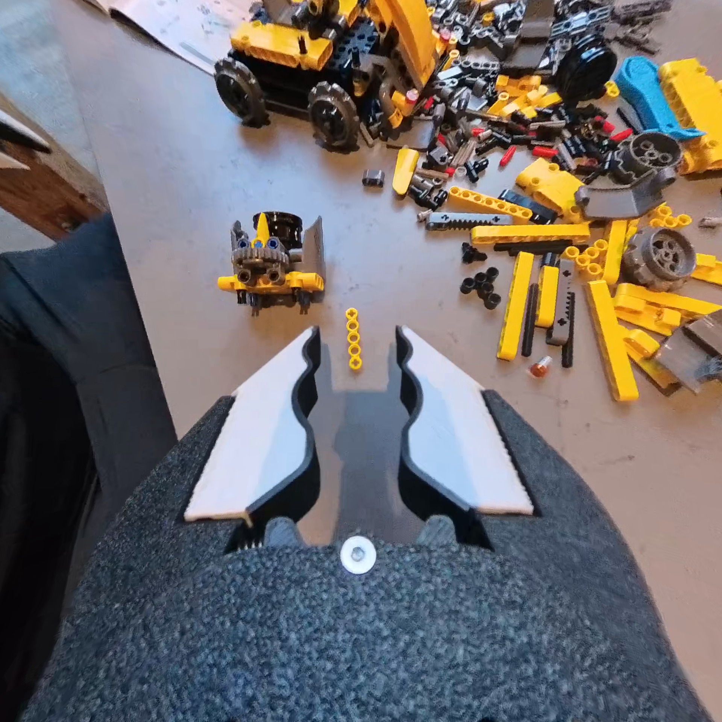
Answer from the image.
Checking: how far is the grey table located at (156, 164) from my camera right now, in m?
~0.244 meters
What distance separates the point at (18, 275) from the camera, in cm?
~32.2 centimeters
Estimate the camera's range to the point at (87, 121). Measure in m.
~0.265 meters
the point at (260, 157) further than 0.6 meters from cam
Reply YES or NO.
NO
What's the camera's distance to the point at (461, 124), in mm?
~209 millimeters
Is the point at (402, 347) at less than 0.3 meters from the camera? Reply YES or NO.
YES
